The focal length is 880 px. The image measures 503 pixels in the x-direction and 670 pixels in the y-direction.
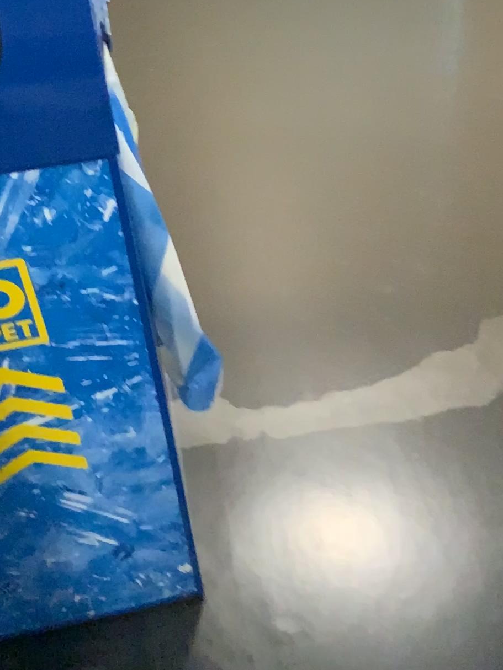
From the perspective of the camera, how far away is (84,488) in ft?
4.04

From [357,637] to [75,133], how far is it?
925 mm

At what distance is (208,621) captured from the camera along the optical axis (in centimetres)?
144

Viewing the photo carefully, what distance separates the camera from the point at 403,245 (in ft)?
6.86

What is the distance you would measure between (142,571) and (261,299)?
0.79m

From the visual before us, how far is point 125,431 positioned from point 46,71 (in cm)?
51

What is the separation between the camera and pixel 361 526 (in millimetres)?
1541

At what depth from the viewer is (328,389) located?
5.83ft

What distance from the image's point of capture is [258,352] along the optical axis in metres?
1.87

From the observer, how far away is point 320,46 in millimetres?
2870

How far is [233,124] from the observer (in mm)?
2534

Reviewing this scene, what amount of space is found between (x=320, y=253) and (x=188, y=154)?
57 cm

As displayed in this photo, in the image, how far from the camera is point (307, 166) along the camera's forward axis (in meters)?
2.36

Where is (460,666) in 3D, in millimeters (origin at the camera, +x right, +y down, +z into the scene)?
(318, 503, 1353)

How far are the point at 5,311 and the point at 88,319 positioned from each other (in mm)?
92

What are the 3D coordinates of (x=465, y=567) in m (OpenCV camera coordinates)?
(0.35, 0.38, 1.47)

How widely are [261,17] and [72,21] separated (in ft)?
7.96

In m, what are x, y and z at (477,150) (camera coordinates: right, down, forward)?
(0.62, -0.51, 2.36)
